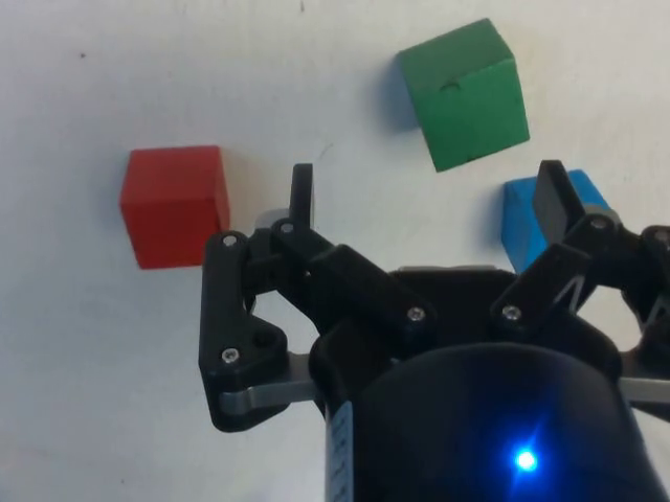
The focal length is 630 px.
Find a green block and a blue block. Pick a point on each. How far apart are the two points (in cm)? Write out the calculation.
Green block: at (463, 94), depth ≈ 30.8 cm
Blue block: at (519, 219), depth ≈ 38.9 cm
Difference across the image ≈ 7.4 cm
Depth difference = 38.9 − 30.8 = 8.1 cm
Straight-line distance = √(difference across the image² + depth difference²) = √(7.4² + 8.1²) = 11.0 cm
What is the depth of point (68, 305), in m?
0.441
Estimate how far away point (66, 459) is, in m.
0.560
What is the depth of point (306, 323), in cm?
47.4
